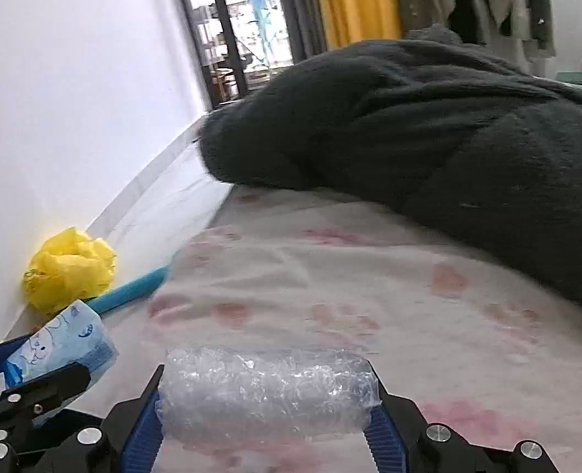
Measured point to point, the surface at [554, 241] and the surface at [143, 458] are 28.8 centimetres apart.
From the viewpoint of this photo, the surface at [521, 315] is 21.2 centimetres away.
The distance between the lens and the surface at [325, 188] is 39.1 centimetres.
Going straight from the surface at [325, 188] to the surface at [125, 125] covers 140.1 centimetres.
